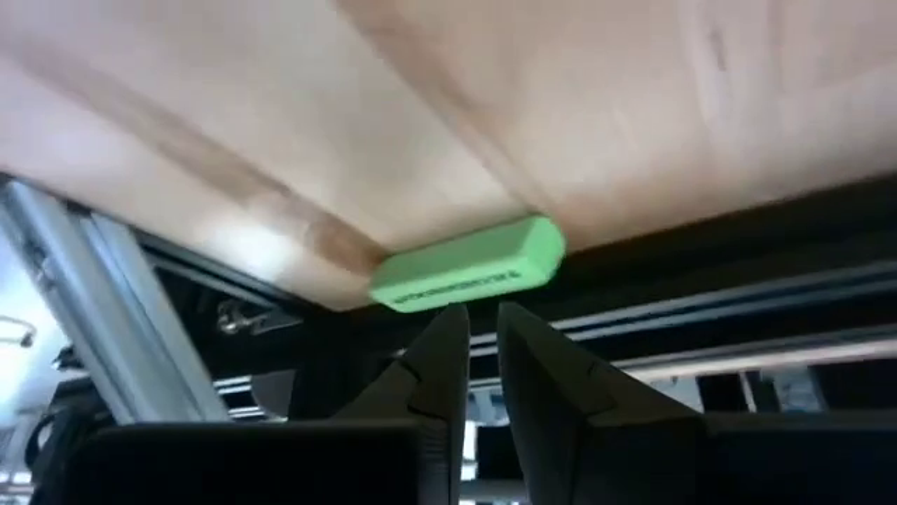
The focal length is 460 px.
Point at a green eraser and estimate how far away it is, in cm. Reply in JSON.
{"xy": [499, 260], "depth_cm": 12.2}
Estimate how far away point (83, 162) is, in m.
0.103
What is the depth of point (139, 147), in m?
0.098
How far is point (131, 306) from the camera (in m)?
0.127
